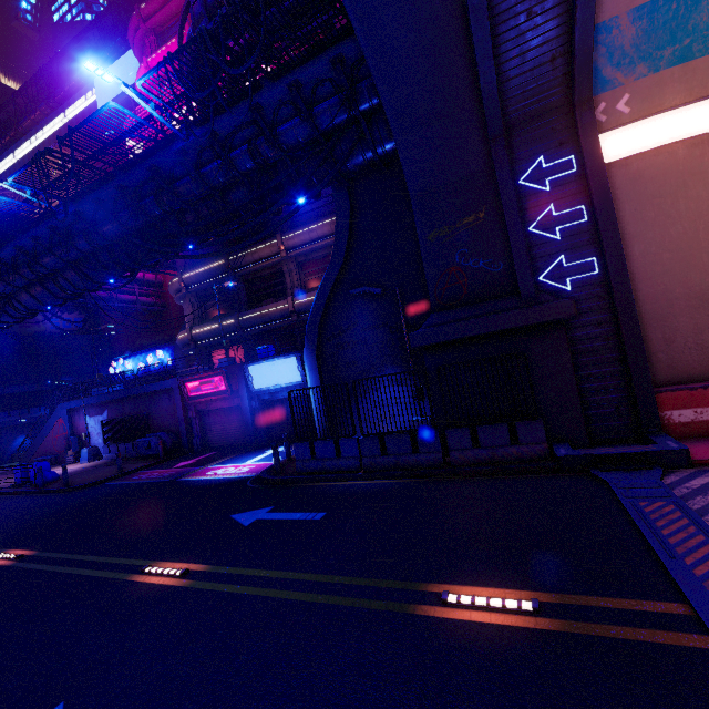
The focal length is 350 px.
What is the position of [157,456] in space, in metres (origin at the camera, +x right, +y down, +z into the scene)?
(-12.02, 6.26, 21.67)

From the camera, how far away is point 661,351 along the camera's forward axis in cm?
953

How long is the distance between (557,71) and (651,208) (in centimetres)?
436

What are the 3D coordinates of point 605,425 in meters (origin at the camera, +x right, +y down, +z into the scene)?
(6.73, 1.92, 9.51)

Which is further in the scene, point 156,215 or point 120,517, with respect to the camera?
point 156,215

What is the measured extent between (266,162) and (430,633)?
14.2m

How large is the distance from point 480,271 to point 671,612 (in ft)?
28.3

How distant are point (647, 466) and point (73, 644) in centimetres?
1091

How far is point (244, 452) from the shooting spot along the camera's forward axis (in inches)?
755

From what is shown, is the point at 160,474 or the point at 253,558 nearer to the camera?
the point at 253,558

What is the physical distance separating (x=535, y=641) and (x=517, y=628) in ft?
0.81

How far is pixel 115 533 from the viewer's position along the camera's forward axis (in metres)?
9.98

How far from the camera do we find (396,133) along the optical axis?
35.1ft

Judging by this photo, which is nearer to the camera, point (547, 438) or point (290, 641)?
point (290, 641)

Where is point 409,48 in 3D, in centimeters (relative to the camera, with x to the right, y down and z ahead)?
(140, -783, 906)

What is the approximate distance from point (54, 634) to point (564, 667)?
7.38 m

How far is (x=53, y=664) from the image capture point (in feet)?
16.4

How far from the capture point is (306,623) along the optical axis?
4902 mm

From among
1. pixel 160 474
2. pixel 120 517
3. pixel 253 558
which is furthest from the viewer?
pixel 160 474

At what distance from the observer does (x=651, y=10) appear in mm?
8211

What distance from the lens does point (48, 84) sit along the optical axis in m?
43.6

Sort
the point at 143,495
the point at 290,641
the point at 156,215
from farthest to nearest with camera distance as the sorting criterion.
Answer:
the point at 156,215 > the point at 143,495 > the point at 290,641

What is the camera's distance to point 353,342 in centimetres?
1573
